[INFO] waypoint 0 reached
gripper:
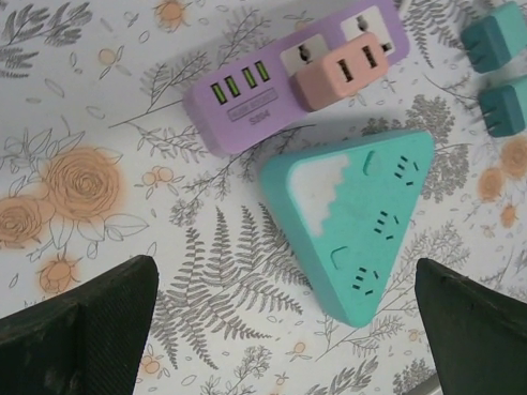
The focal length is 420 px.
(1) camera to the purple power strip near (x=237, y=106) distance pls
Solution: Looks like 255 mm.
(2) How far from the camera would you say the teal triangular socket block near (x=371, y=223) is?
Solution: Its depth is about 284 mm.
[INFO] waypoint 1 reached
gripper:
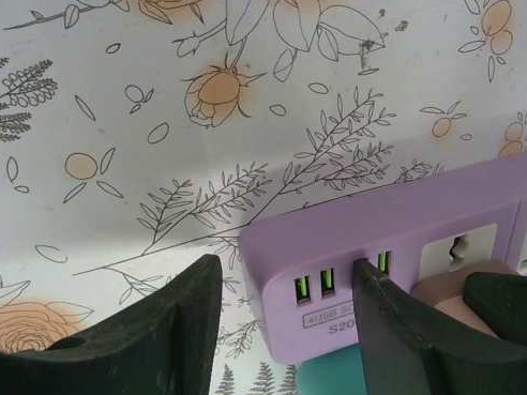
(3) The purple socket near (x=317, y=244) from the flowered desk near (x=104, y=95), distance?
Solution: Straight line: 82 mm.
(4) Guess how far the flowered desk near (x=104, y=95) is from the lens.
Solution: Around 125 mm.
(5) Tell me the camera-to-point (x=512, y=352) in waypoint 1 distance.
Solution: The depth is 64 mm.
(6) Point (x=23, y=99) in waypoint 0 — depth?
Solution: Point (x=23, y=99) in waypoint 0 sits about 243 mm away.
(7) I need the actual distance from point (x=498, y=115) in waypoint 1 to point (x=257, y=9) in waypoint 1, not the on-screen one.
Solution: 111 mm or so.
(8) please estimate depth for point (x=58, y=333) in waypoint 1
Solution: Roughly 159 mm.
